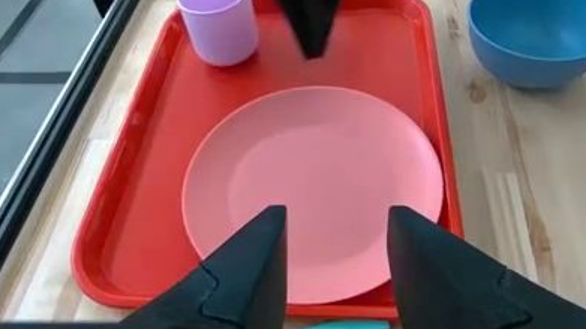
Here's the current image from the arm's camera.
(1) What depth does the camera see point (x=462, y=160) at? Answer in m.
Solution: It's about 0.485 meters away.
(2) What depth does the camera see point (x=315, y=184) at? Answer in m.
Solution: It's about 0.483 meters away.
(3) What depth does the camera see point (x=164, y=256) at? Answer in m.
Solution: It's about 0.457 meters away.
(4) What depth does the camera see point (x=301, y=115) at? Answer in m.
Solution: It's about 0.538 meters away.
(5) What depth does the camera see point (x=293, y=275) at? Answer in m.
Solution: It's about 0.425 meters away.
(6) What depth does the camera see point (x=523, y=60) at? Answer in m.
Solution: It's about 0.472 meters away.
